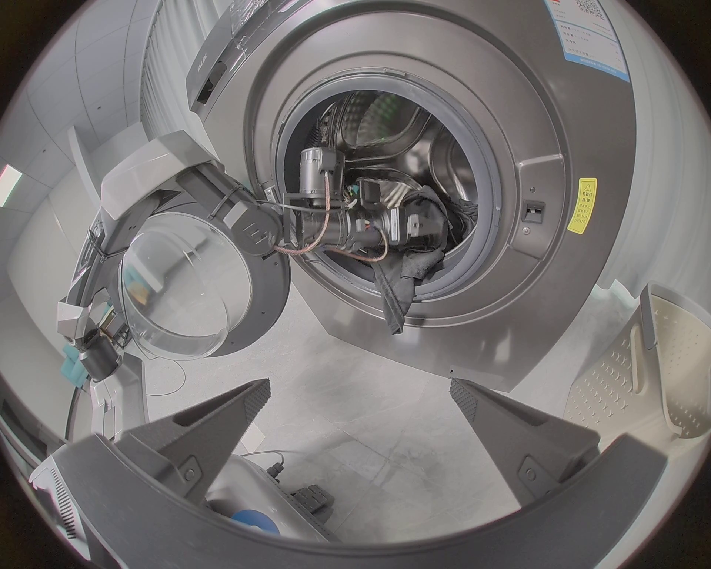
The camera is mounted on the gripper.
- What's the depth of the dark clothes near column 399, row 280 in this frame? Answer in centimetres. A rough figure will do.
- 31 cm
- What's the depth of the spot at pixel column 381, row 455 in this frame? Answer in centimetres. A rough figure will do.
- 37 cm
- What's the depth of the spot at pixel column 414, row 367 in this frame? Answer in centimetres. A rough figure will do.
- 51 cm
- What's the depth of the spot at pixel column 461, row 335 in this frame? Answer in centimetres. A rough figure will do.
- 31 cm
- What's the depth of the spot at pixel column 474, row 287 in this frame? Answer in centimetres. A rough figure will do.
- 24 cm
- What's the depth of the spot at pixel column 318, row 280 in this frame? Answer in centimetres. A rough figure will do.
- 44 cm
